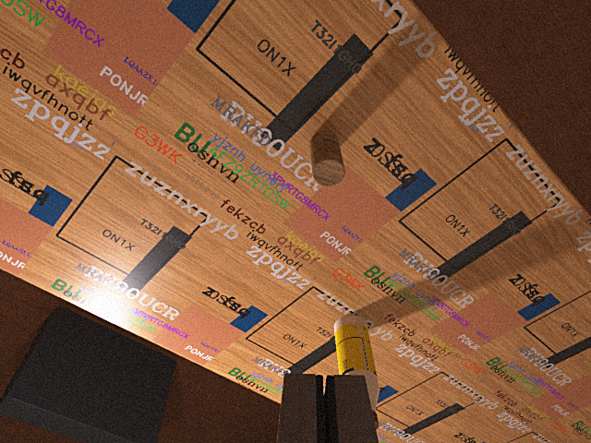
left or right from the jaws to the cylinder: right
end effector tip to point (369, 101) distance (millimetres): 356
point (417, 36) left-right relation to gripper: right
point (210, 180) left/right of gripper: left
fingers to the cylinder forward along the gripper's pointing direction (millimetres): 286
